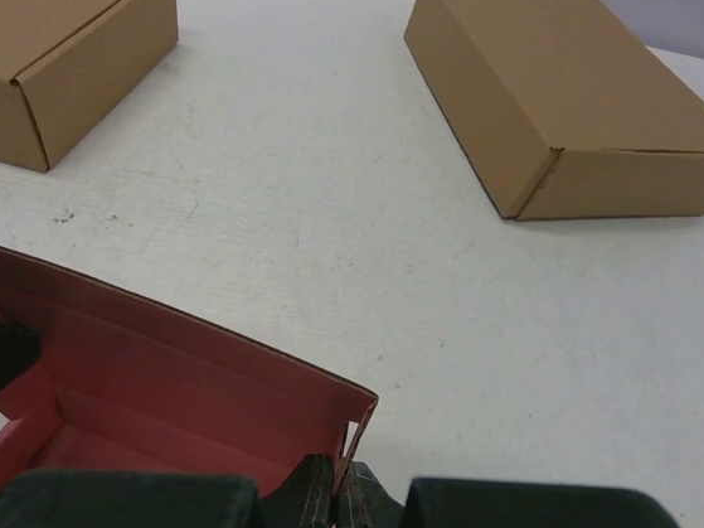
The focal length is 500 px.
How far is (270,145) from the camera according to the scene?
333mm

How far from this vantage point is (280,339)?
248 millimetres

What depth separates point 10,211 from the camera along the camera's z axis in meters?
0.26

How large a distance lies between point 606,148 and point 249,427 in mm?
263

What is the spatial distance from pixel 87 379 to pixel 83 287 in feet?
0.18

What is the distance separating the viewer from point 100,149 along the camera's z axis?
30.1cm

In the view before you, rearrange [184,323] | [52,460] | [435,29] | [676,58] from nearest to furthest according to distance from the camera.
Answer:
1. [184,323]
2. [52,460]
3. [435,29]
4. [676,58]

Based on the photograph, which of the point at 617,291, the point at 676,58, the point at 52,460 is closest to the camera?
the point at 52,460

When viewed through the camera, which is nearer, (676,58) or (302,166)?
(302,166)

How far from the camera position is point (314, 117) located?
0.36 m

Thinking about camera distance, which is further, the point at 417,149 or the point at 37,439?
the point at 417,149

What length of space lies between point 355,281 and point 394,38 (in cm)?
27.6

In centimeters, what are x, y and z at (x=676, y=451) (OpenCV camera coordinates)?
(16.6, 9.6, 25.4)

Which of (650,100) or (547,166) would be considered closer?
(547,166)

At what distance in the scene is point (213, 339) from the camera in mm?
137

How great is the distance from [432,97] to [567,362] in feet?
0.77

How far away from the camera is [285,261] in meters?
0.28

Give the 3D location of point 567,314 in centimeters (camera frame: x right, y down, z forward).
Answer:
(12.7, 3.0, 29.5)

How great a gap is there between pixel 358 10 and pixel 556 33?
18.6cm

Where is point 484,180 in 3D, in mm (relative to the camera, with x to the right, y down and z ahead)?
(91, -57, 345)

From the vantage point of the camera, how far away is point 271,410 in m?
0.15

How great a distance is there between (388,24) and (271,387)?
414mm

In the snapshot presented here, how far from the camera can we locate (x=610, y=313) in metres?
0.30
